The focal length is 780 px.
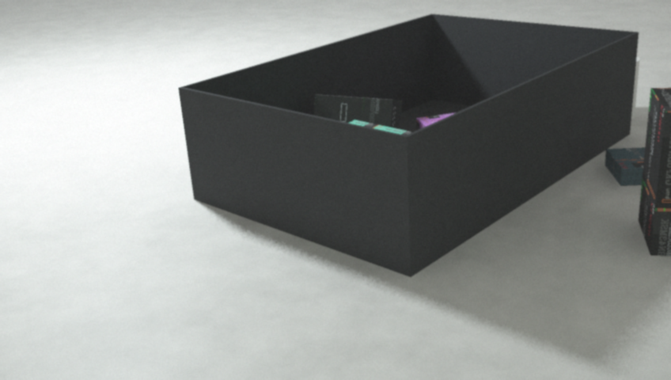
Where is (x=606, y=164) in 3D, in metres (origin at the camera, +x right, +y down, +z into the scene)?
(0.405, -0.038, 1.170)

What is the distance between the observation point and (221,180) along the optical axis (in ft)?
3.58

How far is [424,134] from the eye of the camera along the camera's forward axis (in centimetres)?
85.8

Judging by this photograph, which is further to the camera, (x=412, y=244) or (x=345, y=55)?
(x=345, y=55)

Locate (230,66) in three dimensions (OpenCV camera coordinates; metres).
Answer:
(-0.258, -0.303, 1.928)

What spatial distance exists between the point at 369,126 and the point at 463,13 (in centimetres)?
144.2

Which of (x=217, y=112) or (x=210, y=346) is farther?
(x=217, y=112)

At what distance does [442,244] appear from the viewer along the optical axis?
936 millimetres

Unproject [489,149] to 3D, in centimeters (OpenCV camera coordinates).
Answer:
(19.0, -5.0, 96.9)

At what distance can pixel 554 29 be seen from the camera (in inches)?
52.26

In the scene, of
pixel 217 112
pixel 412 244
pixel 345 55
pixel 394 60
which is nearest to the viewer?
pixel 412 244

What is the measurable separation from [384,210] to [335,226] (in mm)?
88

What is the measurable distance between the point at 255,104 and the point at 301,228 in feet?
0.55

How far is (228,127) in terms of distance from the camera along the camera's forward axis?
3.420 feet

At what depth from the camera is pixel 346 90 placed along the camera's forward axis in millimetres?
1349

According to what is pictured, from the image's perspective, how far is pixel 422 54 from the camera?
1.49m

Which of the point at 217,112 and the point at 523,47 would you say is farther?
the point at 523,47

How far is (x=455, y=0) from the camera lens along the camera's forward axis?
262.4cm

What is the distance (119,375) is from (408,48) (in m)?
0.90

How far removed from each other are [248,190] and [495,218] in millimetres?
331

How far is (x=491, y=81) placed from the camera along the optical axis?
4.739 ft

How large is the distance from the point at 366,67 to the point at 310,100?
147mm

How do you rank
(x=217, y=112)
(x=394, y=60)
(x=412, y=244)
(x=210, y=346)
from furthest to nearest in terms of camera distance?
(x=394, y=60) > (x=217, y=112) > (x=412, y=244) > (x=210, y=346)
